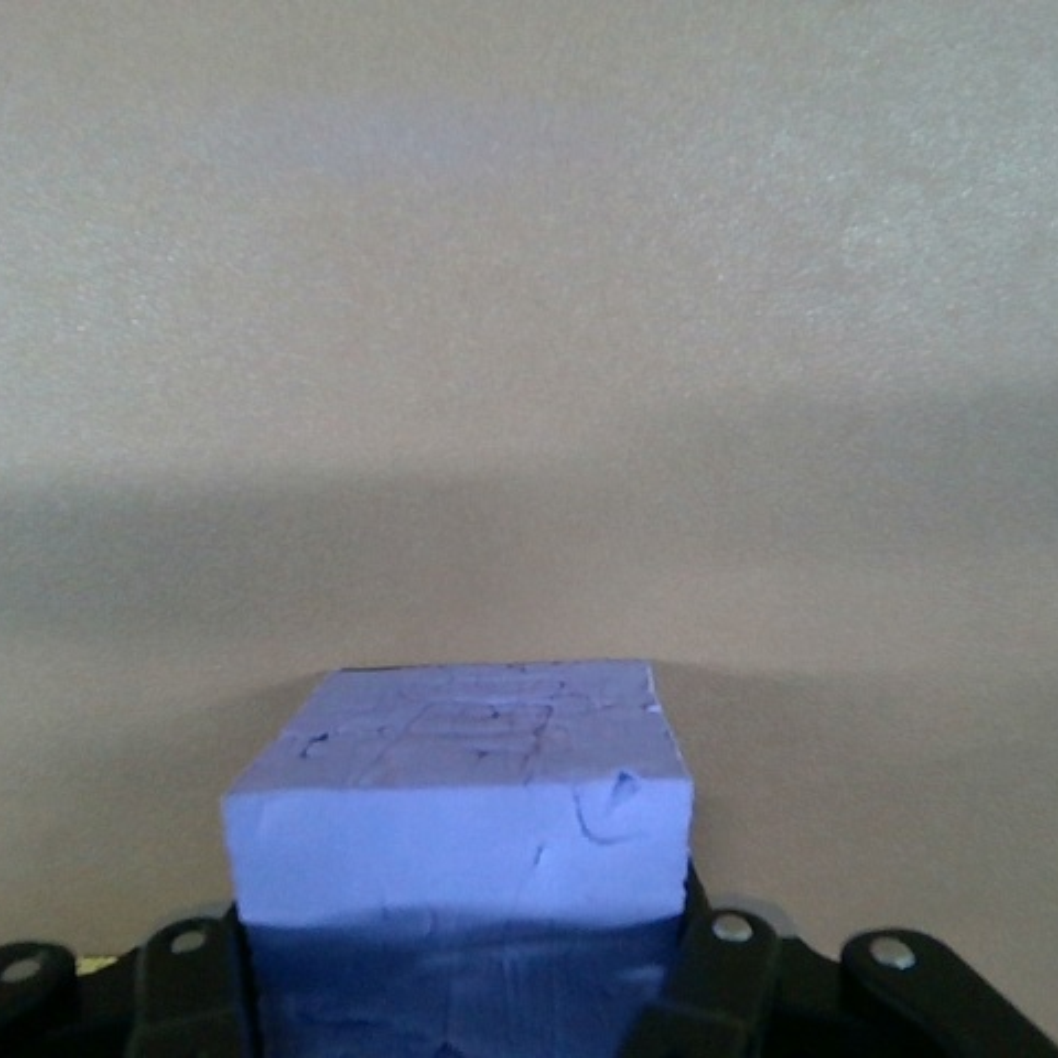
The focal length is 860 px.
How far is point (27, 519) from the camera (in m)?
0.164
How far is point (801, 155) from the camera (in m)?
0.149
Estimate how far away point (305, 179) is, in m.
0.151
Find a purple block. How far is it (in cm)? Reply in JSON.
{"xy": [459, 838], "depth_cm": 10.9}
